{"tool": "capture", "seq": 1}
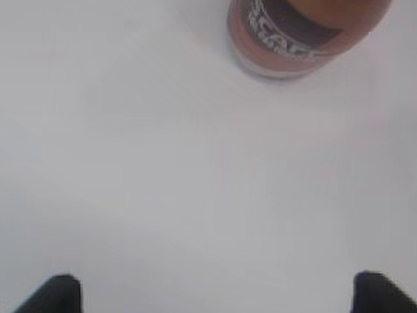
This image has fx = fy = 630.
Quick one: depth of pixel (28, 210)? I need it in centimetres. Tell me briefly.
29.2 centimetres from the camera.

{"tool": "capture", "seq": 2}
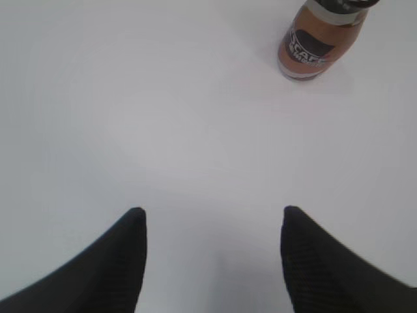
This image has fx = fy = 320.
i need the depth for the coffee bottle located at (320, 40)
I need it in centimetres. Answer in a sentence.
It's about 26.6 centimetres away.

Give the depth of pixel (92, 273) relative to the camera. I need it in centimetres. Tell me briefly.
About 7.6 centimetres from the camera.

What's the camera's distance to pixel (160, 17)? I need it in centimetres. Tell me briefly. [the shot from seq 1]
Roughly 31.4 centimetres.

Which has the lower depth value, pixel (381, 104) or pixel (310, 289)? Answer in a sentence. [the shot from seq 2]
Pretty sure it's pixel (310, 289).

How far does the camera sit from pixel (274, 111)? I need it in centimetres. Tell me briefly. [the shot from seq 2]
Around 34.4 centimetres.

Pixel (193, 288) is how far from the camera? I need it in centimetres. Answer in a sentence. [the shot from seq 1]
The camera is 30.3 centimetres from pixel (193, 288).

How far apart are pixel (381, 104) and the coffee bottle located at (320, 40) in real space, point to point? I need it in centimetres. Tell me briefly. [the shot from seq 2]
13.4 centimetres or so.

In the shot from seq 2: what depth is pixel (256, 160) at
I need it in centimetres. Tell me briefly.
Estimated at 33.6 centimetres.

